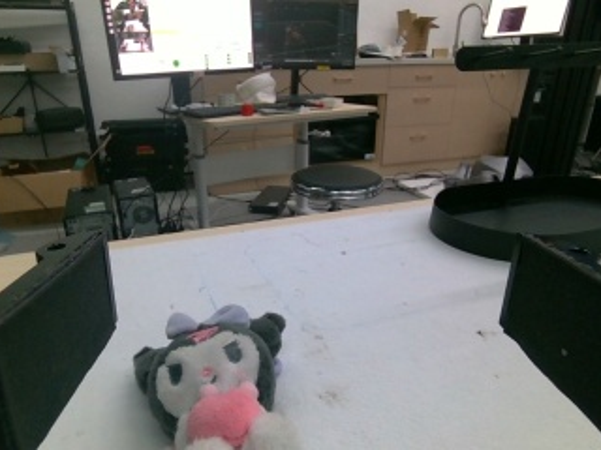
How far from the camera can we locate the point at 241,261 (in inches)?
15.66

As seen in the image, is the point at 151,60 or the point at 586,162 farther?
the point at 586,162

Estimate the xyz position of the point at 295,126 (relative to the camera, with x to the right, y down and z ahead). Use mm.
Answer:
(-28, -506, 2100)

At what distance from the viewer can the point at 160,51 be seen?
153.9 centimetres

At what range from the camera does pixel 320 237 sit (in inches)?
17.94

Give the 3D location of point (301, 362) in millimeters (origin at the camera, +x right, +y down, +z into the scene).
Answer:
(0, 89, 264)

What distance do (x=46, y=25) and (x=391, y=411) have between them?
314.6cm

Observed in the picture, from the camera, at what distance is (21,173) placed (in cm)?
222.9

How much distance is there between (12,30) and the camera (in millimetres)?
2423

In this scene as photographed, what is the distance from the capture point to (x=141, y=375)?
220mm

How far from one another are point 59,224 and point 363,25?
2.547 metres

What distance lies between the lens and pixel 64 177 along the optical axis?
2122 mm

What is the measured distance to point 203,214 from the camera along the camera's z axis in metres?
1.903

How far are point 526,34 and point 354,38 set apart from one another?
124.7cm

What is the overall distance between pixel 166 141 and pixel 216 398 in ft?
8.812

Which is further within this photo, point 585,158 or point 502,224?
point 585,158

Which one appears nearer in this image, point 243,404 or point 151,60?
point 243,404

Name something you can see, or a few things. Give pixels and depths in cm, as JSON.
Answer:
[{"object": "plush toy", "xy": [216, 381], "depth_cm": 18.0}]
